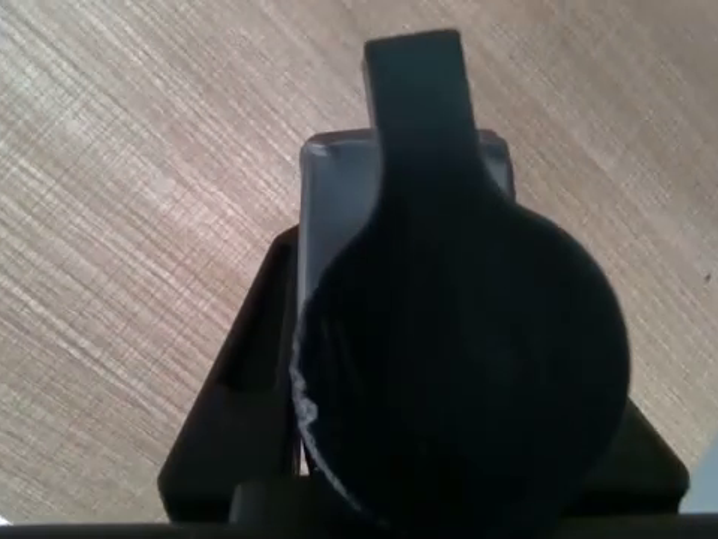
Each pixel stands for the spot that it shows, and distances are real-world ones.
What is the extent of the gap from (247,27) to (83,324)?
0.116 metres

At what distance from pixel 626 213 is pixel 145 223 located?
0.627 ft

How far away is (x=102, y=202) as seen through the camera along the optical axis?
156 millimetres

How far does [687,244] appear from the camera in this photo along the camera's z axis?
219 mm

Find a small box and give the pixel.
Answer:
[331, 195]

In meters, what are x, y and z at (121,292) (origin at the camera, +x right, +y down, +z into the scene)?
(-0.079, 0.008, 0.158)

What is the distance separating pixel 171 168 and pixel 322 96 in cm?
5.8

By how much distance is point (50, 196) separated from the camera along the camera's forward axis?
15.2 cm

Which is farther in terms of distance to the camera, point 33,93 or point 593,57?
point 593,57

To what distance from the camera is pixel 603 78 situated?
209 mm

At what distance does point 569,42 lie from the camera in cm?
20.4

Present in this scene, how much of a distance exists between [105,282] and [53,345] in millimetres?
26

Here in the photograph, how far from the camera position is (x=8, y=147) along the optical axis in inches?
5.85

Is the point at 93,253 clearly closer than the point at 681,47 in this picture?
Yes

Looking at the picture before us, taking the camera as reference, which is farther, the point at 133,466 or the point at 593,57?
the point at 593,57

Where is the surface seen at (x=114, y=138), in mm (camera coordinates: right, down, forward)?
(-80, -43, 156)

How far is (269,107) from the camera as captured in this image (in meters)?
0.167

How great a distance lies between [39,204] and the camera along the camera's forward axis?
0.151 metres
